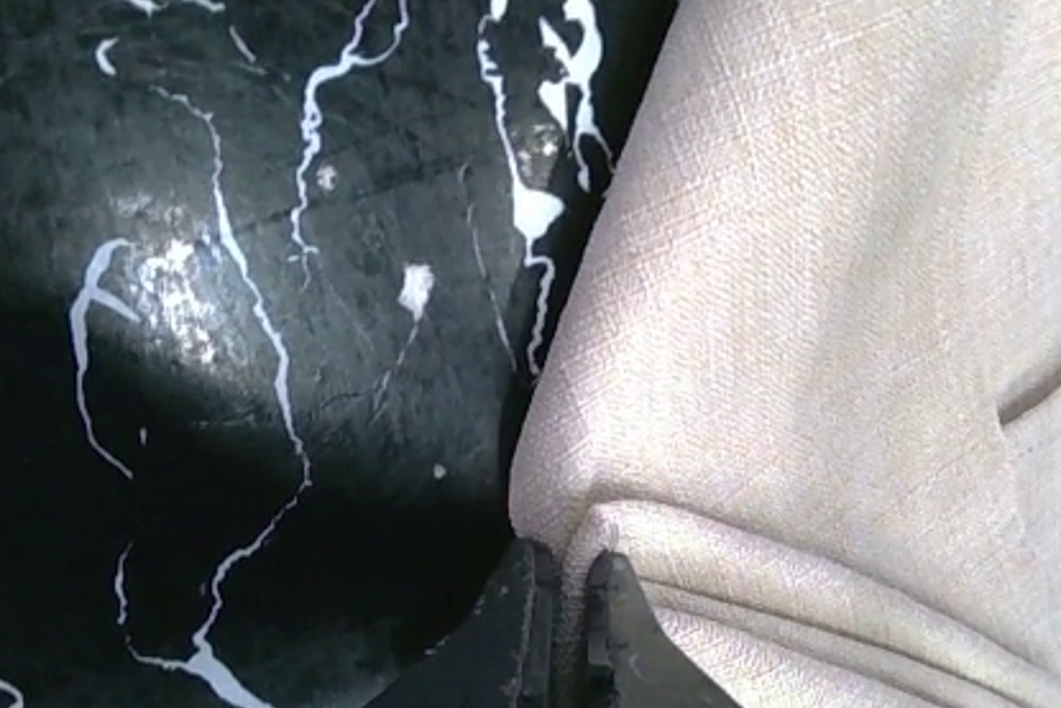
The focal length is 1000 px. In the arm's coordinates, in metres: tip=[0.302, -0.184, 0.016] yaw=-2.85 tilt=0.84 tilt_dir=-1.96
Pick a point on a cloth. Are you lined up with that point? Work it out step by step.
Cloth: at (1006, 200)
Spot straight below the gripper: (578, 570)
Error right in the image: about 0.102 m
Error up in the image: about 0.054 m
Image right, in the arm's axes = (cos(yaw), sin(yaw)) = (cos(-2.85), sin(-2.85)) = (-0.958, -0.287)
Image up, in the arm's axes = (-sin(yaw), cos(yaw)) = (0.287, -0.958)
Move = error right * image right + error up * image up = 0.102 * (-0.958, -0.287) + 0.054 * (0.287, -0.958) = (-0.082, -0.081) m
New position = tip + move = (0.302, -0.184) + (-0.082, -0.081) = (0.220, -0.265) m
Distance to move = sqrt((-0.082)^2 + (-0.081)^2) = 0.115 m
Lined up (within 0.02 m)? 0.115 >= 0.02, so no
